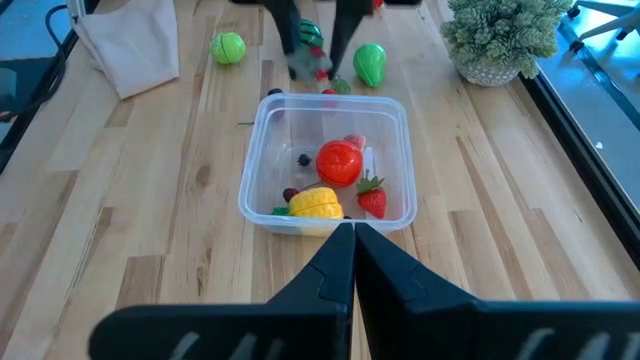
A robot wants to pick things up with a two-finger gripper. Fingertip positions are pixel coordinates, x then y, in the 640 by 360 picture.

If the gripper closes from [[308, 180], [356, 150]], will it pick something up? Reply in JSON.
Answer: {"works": true}

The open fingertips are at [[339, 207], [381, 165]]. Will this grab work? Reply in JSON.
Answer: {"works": false, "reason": "slips"}

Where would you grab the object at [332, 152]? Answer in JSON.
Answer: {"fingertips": [[310, 162], [368, 176]]}

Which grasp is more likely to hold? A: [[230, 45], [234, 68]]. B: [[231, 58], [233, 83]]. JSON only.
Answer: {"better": "A", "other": "finger_hits_object"}

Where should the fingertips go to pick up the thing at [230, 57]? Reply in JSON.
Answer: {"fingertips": [[201, 62], [258, 53]]}

